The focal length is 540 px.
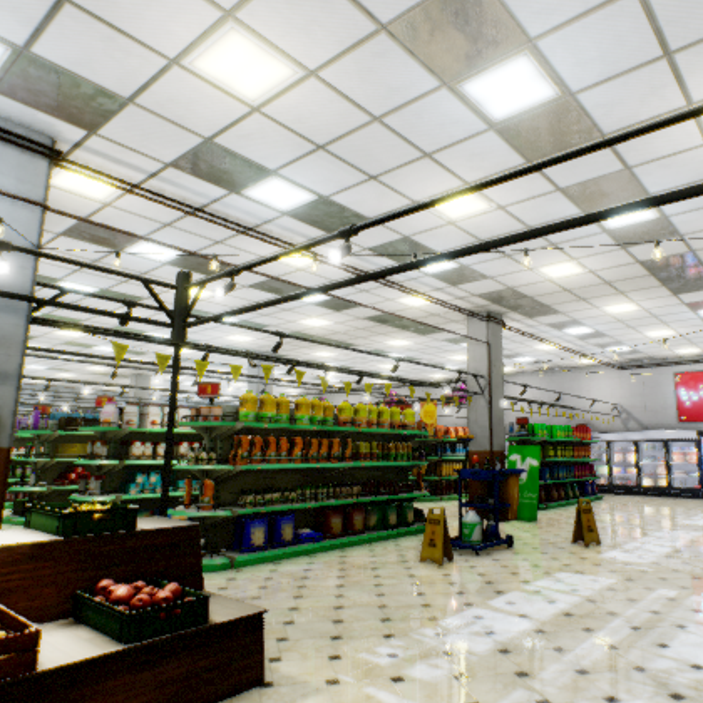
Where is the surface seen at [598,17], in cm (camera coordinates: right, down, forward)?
(201, -270, 412)

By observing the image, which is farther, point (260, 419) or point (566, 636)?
point (260, 419)

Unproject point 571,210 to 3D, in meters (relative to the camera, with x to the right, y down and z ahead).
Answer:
(3.22, -2.06, 7.46)

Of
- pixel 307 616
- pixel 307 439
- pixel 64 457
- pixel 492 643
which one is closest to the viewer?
pixel 492 643

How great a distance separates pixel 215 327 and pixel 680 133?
13.0m

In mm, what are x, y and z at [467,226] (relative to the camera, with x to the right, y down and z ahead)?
(1858, -1956, 8228)

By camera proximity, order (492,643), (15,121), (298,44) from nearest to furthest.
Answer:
(492,643), (298,44), (15,121)

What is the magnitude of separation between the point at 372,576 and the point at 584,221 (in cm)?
530

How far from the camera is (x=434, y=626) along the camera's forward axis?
15.6 ft

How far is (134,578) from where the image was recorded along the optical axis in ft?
13.4

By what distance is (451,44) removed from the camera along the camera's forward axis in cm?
455

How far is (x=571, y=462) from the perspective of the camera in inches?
661

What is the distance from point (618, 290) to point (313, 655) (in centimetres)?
988

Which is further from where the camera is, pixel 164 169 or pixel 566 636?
pixel 164 169

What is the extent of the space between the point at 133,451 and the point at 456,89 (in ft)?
27.3

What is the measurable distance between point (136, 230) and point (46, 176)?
2682 mm

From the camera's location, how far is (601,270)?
9.85 meters

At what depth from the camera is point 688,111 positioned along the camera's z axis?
261cm

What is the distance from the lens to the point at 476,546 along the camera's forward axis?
7853 mm

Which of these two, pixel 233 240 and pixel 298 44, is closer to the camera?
pixel 298 44

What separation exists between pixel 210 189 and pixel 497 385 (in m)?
8.35

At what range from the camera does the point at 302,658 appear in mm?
4134

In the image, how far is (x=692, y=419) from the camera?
18.0 m
